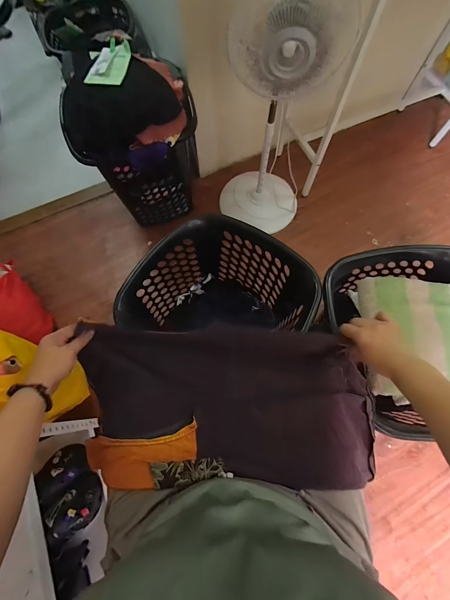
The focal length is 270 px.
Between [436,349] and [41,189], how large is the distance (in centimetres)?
168.8

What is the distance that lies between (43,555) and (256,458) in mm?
483

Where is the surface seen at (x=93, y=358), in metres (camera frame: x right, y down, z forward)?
(-0.242, 0.108, 0.499)

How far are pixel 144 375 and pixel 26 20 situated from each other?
260.2 cm

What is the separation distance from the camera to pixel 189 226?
0.658 meters

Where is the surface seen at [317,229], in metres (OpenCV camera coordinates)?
(0.402, -0.309, 1.184)

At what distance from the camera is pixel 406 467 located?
0.855 meters

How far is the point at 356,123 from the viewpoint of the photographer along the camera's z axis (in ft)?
4.536

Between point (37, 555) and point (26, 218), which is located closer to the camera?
point (37, 555)

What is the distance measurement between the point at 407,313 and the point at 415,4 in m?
1.451

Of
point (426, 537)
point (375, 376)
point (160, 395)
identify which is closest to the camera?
point (160, 395)

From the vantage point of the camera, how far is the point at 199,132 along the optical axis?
104.6 centimetres

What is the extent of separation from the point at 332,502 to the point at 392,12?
71.73 inches

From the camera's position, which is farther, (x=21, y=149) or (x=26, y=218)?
(x=21, y=149)

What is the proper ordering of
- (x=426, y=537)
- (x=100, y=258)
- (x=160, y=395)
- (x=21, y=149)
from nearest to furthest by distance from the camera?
(x=160, y=395) < (x=426, y=537) < (x=100, y=258) < (x=21, y=149)

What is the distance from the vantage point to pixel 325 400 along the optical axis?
1.582ft

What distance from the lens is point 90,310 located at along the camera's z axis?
1014mm

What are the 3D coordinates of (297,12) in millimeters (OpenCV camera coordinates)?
(138, -545, 507)

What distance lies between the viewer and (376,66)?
51.62 inches

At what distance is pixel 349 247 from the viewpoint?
3.728ft

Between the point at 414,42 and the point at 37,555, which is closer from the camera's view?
the point at 37,555

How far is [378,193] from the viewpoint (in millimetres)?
1199

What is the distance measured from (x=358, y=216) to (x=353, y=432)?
99.0 cm
